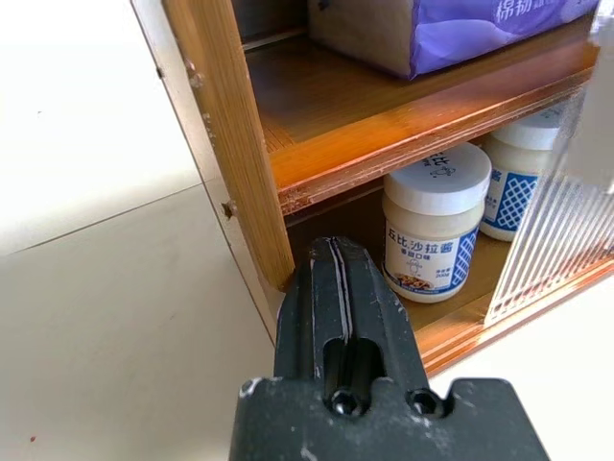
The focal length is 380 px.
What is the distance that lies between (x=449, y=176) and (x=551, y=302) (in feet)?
0.367

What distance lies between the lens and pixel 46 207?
0.417m

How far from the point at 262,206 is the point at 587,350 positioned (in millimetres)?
210

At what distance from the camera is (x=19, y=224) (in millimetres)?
405

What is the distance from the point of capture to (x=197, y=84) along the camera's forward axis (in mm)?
68

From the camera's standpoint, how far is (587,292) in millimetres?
227

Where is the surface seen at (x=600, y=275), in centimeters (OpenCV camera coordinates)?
(17.9, 2.7, 22.8)

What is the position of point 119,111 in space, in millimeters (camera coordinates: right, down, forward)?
(-191, -121, 378)

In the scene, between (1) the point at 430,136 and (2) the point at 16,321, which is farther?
(2) the point at 16,321

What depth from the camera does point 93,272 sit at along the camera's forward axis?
1.085ft

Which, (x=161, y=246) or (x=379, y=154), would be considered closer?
(x=379, y=154)

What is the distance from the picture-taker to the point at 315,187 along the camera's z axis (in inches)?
3.85

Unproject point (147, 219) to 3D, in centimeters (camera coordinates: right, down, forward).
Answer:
(-16.1, -1.2, 37.5)

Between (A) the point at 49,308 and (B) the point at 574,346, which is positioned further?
(A) the point at 49,308

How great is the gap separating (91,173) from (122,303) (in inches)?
7.38

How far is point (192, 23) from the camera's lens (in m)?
0.063

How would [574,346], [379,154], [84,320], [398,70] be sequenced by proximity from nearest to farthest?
1. [379,154]
2. [398,70]
3. [574,346]
4. [84,320]

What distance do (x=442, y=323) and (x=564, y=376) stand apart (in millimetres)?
65

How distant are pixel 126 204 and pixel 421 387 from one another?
0.403m

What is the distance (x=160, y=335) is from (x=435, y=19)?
24.5cm

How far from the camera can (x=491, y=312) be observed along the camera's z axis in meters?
0.209

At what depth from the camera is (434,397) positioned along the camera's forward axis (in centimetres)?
6.1

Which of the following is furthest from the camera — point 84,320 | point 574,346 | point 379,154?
point 84,320
